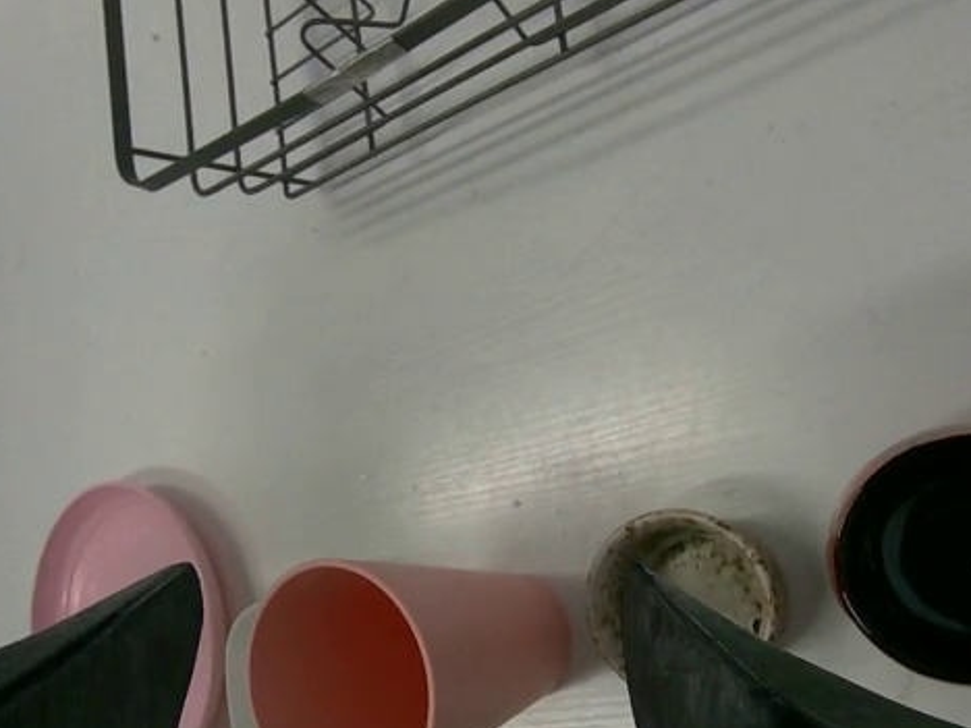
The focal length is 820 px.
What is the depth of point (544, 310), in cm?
38.1
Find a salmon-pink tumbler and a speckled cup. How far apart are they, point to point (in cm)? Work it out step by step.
Salmon-pink tumbler: at (384, 666), depth ~ 34.6 cm
Speckled cup: at (706, 558), depth ~ 32.9 cm
Gap across the image ~ 13.9 cm
Depth gap = 34.6 - 32.9 = 1.7 cm
Distance = sqrt(gap across the image**2 + depth gap**2) = sqrt(13.9**2 + 1.7**2) = 14.0 cm
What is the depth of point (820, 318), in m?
0.31
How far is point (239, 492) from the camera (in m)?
0.50
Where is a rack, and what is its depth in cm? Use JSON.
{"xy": [343, 77], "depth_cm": 31.4}
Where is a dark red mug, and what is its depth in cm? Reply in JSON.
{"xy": [955, 542], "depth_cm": 27.0}
